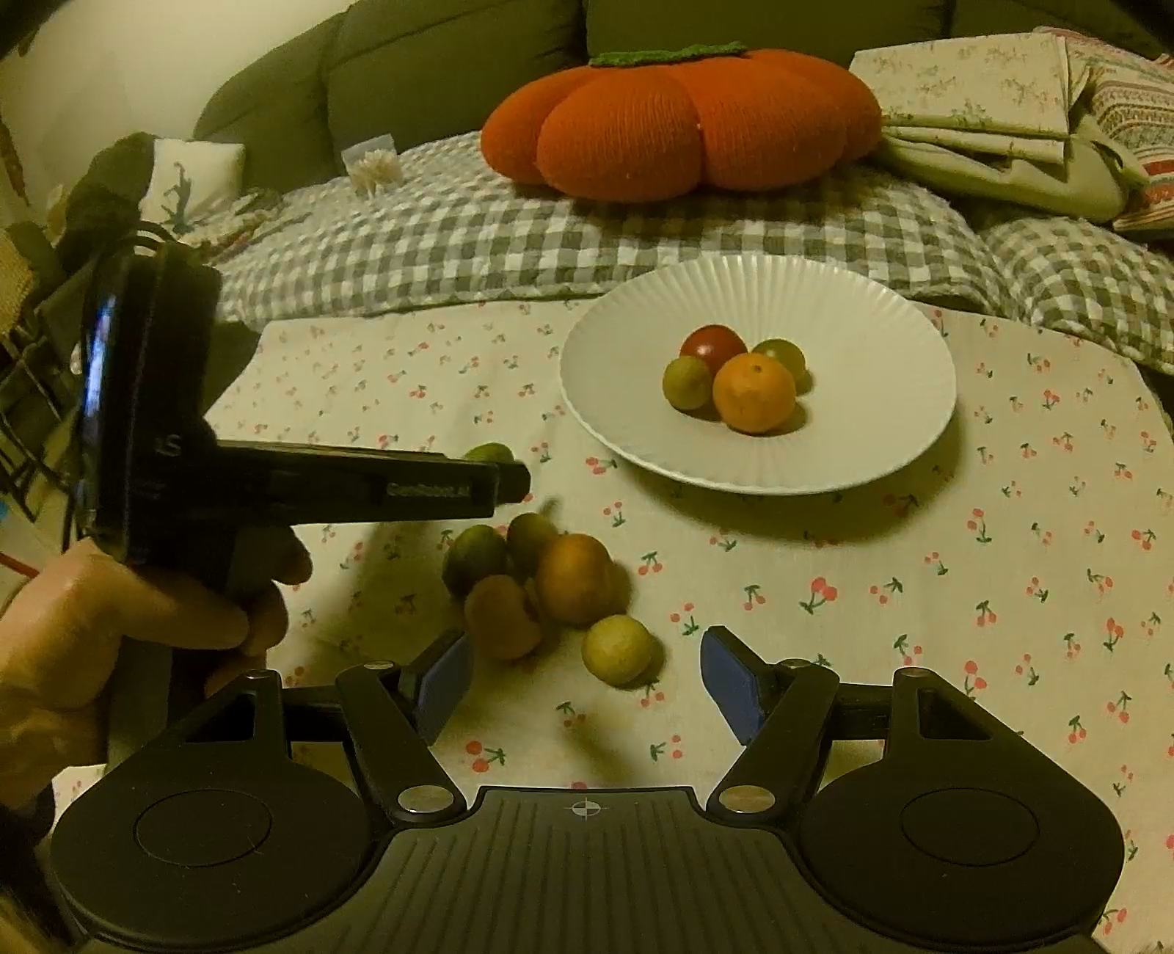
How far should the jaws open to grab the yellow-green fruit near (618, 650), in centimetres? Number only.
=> 2.7
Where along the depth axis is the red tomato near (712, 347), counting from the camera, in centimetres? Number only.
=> 28.3
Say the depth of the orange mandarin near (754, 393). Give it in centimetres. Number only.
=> 25.3
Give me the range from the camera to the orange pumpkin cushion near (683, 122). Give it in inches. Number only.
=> 12.2
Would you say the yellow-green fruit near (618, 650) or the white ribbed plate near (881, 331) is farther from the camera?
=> white ribbed plate
